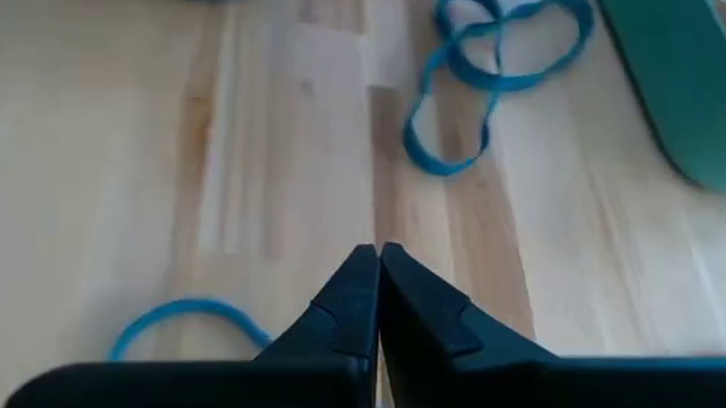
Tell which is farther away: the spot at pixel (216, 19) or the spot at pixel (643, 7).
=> the spot at pixel (643, 7)
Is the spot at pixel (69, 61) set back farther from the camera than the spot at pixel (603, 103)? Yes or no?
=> no
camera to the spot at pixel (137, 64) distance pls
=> about 23.1 cm
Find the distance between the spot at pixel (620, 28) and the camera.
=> about 37.1 cm
